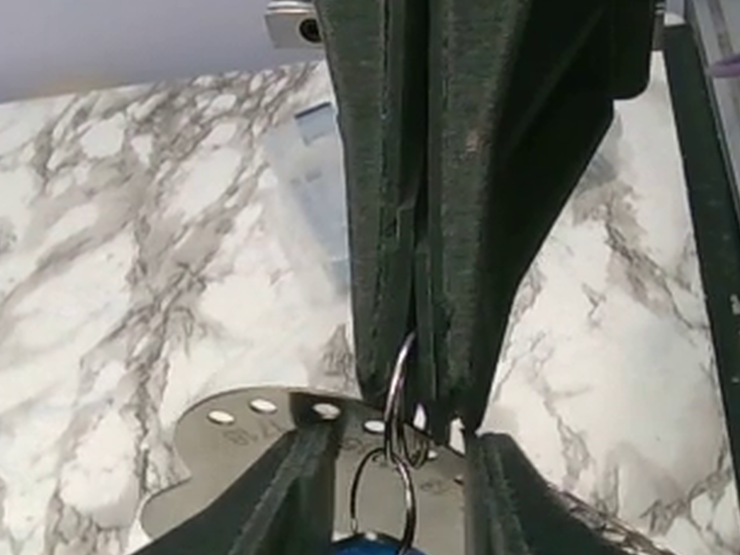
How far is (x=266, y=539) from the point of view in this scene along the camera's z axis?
0.320ft

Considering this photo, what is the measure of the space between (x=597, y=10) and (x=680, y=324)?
1.211 feet

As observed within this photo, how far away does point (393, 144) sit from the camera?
136 mm

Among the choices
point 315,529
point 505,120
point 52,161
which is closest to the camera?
point 315,529

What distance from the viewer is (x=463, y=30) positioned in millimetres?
132

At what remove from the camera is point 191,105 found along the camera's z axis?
2.556 ft

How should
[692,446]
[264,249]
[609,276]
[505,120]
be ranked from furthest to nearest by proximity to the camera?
[264,249], [609,276], [692,446], [505,120]

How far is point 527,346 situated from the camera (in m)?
0.519

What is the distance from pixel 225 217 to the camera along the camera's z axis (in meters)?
0.665

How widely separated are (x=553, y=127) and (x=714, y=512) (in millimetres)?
310

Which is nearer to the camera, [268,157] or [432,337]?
[432,337]

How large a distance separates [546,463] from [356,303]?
34.6 centimetres

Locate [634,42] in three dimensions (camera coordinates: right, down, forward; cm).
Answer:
(4.9, -4.4, 17.7)

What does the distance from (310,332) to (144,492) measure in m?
0.131

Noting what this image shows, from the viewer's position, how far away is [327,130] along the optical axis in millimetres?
656

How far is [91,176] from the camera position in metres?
0.741

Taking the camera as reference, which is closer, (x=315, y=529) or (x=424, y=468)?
(x=315, y=529)

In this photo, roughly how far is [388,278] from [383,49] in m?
0.032

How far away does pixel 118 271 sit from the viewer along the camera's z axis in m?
0.649

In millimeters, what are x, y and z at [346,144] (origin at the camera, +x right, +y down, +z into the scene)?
(-3, -19, 139)

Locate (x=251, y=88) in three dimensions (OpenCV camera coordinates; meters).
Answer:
(-0.093, -0.149, 0.779)

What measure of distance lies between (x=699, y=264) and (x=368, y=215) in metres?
0.440

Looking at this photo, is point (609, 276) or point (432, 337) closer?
point (432, 337)
